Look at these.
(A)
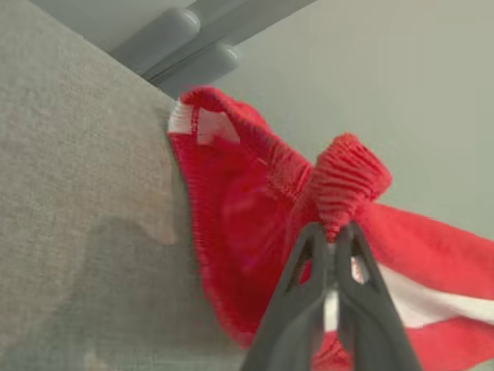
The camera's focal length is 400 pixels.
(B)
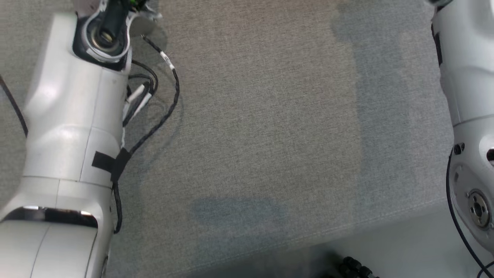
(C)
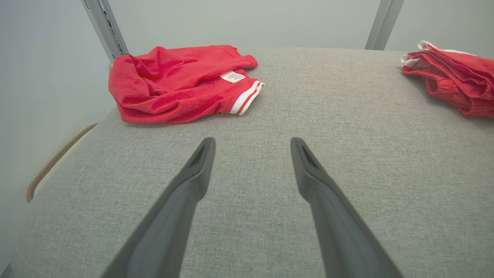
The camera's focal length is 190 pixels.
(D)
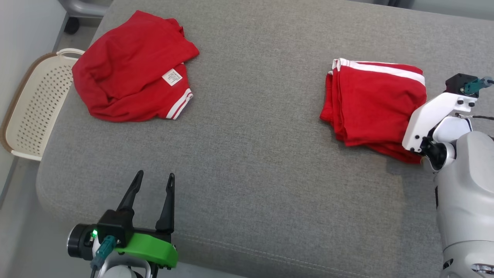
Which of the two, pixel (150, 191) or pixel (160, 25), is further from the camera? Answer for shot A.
pixel (160, 25)
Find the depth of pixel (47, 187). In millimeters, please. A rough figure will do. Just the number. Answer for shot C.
205
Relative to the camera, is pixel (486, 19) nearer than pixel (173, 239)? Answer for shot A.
No.
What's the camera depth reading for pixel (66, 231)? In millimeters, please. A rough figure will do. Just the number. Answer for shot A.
162
